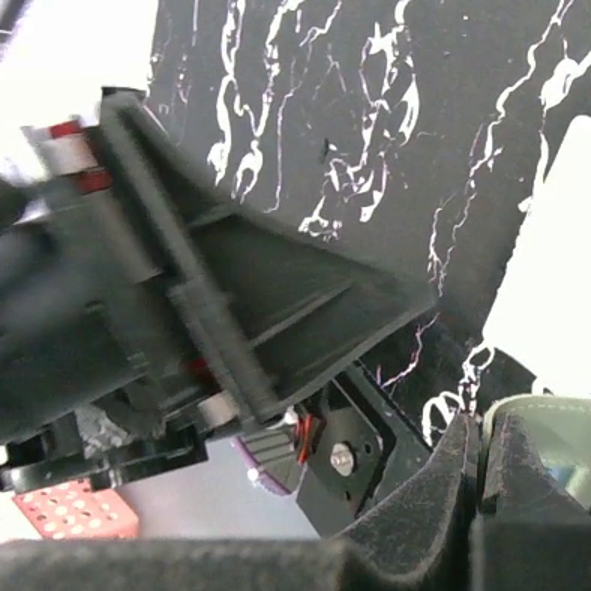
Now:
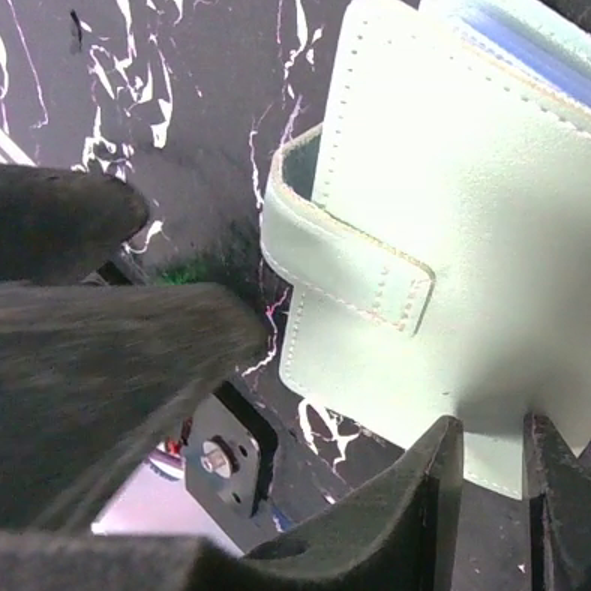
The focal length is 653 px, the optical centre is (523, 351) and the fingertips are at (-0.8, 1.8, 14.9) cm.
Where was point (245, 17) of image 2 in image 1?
[451, 141]
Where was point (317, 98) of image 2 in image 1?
[490, 188]
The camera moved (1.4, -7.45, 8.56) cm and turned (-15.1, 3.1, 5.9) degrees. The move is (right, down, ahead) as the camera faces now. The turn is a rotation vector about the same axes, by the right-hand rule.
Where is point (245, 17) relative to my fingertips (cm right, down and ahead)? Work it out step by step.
In image 1: (451, 141)
Lens distortion: small
With the camera's turn undone = (451, 141) rotated by (15.1, -3.1, -5.9) degrees = (369, -62)
Shift in x = 369 - 245 = 124 px
Pixels from centre = 369 - 523 = -154 px
Depth = (focal length * move right - pixels from centre * move ahead) / shift = (653 * 1.4 - (-154) * 8.56) / 124 = (914.2 - (-1318.24)) / 124 = 2232.44 / 124 = 18.0 cm
Right of the camera ~ -7.8 cm
Down from the camera ~ -9.3 cm
Offset = (right, down, depth) - fingertips = (-7.8, -9.3, 18.0) - (-0.8, 1.8, 14.9) = (-7.0, -11.1, 3.1) cm
Between the fingers? no
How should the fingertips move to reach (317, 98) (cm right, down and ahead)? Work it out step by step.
In image 1: (490, 188)
Lens distortion: small
With the camera's turn undone = (490, 188) rotated by (15.1, -3.1, -5.9) degrees = (421, -7)
Shift in y = -7 - 98 = -105 px
Pixels from centre = -7 - 351 = -358 px
Depth = (focal length * move down - pixels from centre * move ahead) / shift = (653 * (-7.45) - (-358) * 8.56) / (-105) = (-4864.85 - (-3064.48)) / (-105) = -1800.37 / (-105) = 17.1 cm
Right of the camera = (x - centre x) * depth / focal length = (317 - 523) * 17.1 / 653 = -5.4 cm
Down from the camera = (y - centre y) * depth / focal length = (98 - 351) * 17.1 / 653 = -6.6 cm
Offset = (right, down, depth) - fingertips = (-5.4, -6.6, 17.1) - (-0.8, 1.8, 14.9) = (-4.6, -8.4, 2.2) cm
Between the fingers? no
